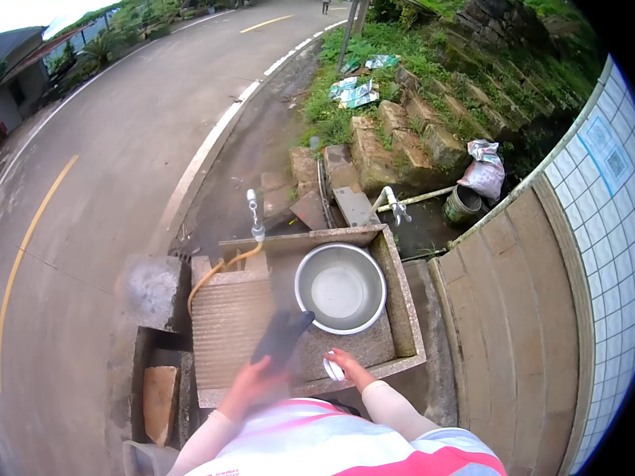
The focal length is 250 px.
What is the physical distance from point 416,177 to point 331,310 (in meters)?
1.582

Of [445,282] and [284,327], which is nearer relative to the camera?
[284,327]

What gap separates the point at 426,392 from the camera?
1.269 m

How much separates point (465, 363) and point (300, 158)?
230.9cm

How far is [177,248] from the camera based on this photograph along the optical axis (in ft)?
6.619

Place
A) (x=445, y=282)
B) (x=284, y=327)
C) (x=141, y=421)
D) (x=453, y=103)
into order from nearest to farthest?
1. (x=141, y=421)
2. (x=284, y=327)
3. (x=445, y=282)
4. (x=453, y=103)

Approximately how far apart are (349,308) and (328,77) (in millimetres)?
3386

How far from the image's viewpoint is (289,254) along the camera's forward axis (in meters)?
0.994

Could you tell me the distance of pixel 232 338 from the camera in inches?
28.18

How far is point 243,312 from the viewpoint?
2.556 feet

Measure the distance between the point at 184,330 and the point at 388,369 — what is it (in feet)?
2.352

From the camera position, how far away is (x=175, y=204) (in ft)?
6.962

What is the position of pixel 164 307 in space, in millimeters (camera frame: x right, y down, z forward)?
(-475, 224, 640)

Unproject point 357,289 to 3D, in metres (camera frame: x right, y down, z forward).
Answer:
(0.171, 0.214, 1.011)

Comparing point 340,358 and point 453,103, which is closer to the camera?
point 340,358

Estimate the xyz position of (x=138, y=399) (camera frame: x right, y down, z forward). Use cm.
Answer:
(-54.8, 53.2, 49.4)

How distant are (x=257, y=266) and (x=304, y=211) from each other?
1.359m

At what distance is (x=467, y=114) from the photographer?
6.192 feet

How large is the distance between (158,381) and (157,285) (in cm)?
33.3

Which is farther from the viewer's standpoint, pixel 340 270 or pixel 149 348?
pixel 340 270

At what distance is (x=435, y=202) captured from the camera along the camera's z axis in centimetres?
223.5

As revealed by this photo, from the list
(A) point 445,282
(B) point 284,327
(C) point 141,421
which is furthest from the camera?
(A) point 445,282

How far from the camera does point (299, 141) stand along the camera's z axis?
8.586 ft
